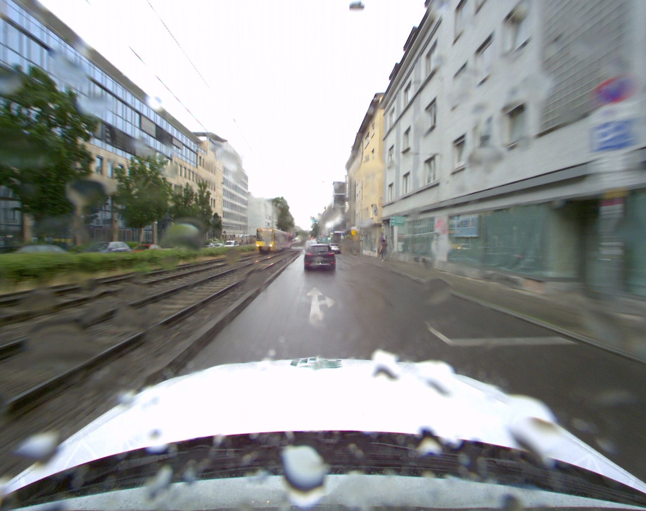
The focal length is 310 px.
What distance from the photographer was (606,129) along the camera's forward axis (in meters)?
4.82

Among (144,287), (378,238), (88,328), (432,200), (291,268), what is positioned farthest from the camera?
(378,238)

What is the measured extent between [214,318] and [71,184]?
19938 mm

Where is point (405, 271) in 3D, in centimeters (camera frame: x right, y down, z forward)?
(385, 73, 1498)

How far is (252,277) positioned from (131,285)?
15.1ft

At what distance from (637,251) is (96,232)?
3535 cm

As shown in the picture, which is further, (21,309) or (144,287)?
(144,287)

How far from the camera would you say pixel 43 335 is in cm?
475

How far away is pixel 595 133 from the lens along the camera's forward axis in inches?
191

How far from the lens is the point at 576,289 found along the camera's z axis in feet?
28.2

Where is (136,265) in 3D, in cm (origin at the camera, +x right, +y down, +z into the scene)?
(-919, 48, 1499)

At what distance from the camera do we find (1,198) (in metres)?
16.9

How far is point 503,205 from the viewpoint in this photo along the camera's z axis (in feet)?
33.7

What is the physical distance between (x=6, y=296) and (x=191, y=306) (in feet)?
16.1

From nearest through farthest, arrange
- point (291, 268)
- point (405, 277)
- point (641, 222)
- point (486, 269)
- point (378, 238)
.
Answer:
point (641, 222) → point (486, 269) → point (405, 277) → point (291, 268) → point (378, 238)

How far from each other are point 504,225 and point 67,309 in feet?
40.7

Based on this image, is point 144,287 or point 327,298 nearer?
point 327,298

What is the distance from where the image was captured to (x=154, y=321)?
637 cm

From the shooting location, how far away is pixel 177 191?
131ft

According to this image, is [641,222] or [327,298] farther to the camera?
[327,298]

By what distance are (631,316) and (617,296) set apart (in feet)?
1.99

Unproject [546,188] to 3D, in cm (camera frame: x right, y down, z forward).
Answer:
(590, -178, 842)

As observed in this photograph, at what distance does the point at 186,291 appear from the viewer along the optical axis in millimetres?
9992
